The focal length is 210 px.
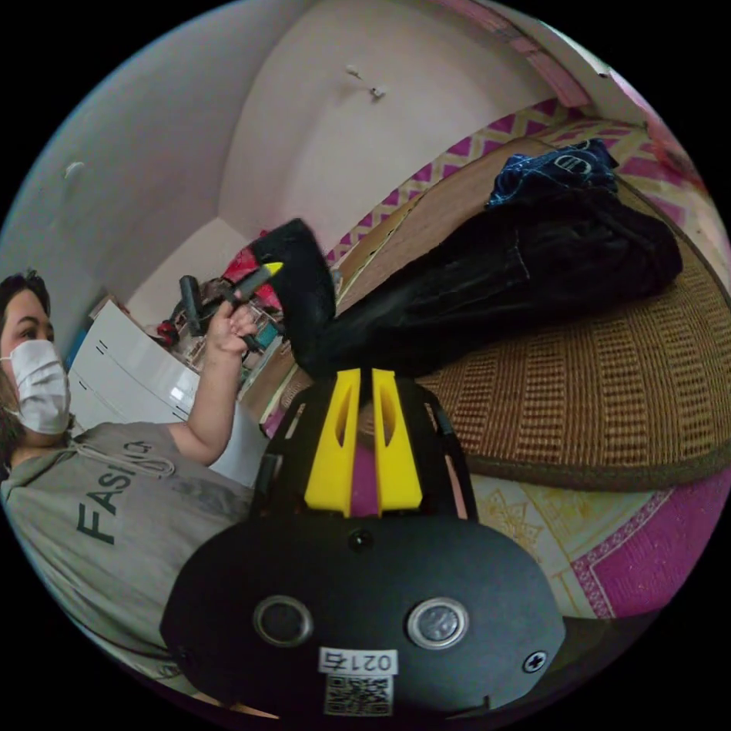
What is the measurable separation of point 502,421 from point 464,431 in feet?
0.208

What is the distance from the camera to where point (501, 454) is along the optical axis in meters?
0.245

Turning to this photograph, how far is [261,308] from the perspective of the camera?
336.4 centimetres

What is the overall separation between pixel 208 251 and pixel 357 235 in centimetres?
285.0

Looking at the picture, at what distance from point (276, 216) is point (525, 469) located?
3984 mm

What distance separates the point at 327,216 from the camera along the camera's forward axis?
255.1cm

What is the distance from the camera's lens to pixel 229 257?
3.339 meters

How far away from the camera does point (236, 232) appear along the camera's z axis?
339.3 cm

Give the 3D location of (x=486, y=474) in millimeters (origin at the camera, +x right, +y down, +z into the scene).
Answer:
(166, 147, 248)

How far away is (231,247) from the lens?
11.008 feet

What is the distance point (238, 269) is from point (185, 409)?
2.286 m

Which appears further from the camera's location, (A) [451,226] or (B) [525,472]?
(A) [451,226]

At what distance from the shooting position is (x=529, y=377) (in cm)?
27.3

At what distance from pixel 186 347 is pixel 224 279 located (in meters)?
1.288

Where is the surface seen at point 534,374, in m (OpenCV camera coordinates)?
(0.253, 0.012, 0.269)

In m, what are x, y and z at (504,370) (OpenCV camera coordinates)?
(0.228, 0.008, 0.313)

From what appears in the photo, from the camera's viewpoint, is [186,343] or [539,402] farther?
[186,343]

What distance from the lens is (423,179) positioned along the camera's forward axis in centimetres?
166.9

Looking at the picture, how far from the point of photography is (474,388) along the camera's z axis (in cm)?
34.1

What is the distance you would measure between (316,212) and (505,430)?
3.307 metres

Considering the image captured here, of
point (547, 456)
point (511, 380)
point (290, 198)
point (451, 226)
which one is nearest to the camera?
point (547, 456)

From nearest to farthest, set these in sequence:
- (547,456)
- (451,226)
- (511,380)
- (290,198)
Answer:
(547,456), (511,380), (451,226), (290,198)

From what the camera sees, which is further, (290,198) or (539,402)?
(290,198)
